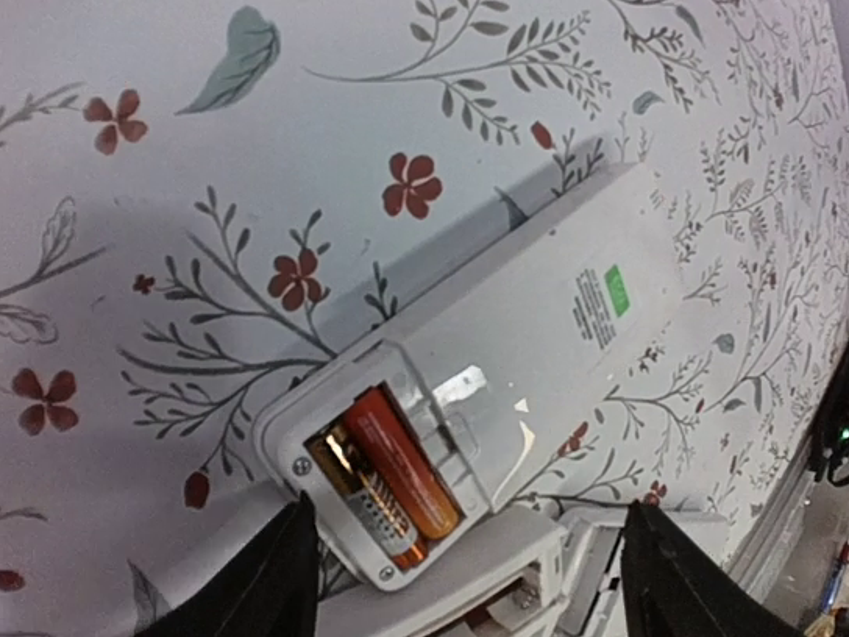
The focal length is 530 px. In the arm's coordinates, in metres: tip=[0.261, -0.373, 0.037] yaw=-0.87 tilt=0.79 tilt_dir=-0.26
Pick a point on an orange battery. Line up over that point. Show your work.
Orange battery: at (372, 420)
Spot straight below the gripper: (412, 494)
Gap right in the picture ≈ -0.009 m
Gap up in the picture ≈ 0.020 m
Picture right, in the arm's axes = (cos(yaw), sin(yaw)) = (cos(-0.87), sin(-0.87)) = (0.645, -0.764)
Picture up, in the arm's axes = (-sin(yaw), cos(yaw)) = (0.764, 0.645)
Move = gap right * picture right + gap up * picture up = -0.009 * (0.645, -0.764) + 0.020 * (0.764, 0.645) = (0.009, 0.020) m
Target = tip + move = (0.261, -0.373) + (0.009, 0.020) = (0.270, -0.353) m
Length of the move = sqrt(0.009^2 + 0.020^2) = 0.022 m
Already lined up (within 0.02 m)? 0.022 >= 0.02, so no
